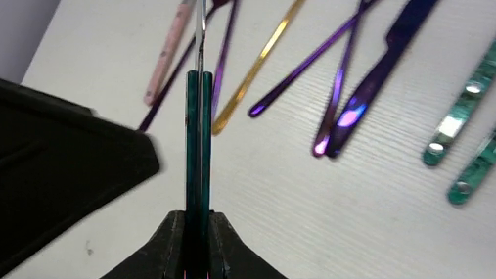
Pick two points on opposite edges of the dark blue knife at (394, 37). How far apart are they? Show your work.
True size ~ 1.9 cm
Edge pixels: (387, 33), (407, 46)
Size in pixels = sqrt((407 - 387)**2 + (46 - 33)**2) = 24 px
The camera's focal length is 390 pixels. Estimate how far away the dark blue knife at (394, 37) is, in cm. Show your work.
Distance = focal length * true size / size in pixels = 390 * 1.9 / 24 = 30.9 cm
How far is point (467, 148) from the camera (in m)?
0.254
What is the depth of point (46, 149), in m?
0.098
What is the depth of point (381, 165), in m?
0.280
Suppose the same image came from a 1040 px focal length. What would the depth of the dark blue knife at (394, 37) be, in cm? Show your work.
Distance = focal length * true size / size in pixels = 1040 * 1.9 / 24 = 82.3 cm
